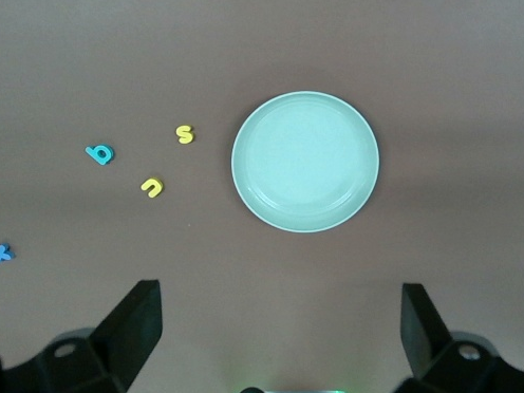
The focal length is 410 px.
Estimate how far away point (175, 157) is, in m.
0.56
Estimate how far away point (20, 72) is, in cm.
52.8
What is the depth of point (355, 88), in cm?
55.3
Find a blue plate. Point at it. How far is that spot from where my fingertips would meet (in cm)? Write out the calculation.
Where the fingertips would meet: at (285, 292), depth ≈ 16.4 cm
Blue plate: at (305, 160), depth ≈ 57.2 cm
Forward = object depth − fingertip depth = 57.2 − 16.4 = 40.8 cm
Right of the fingertips ≈ 0.2 cm
Down from the fingertips ≈ -3.6 cm
Total distance = √(forward² + right² + down²) = √(40.8² + 0.2² + (-3.6)²) = 41.0 cm
